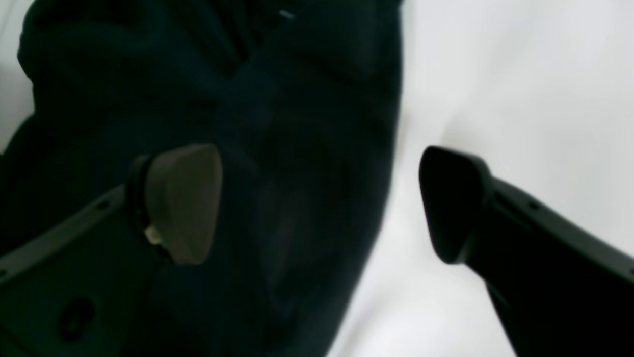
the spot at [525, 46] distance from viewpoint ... 12.7 centimeters
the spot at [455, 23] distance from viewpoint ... 14.2 centimeters
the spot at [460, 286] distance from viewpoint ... 12.8 centimeters
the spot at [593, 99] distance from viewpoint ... 11.4 centimeters
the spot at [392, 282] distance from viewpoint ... 14.2 centimeters
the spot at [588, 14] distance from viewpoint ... 11.8 centimeters
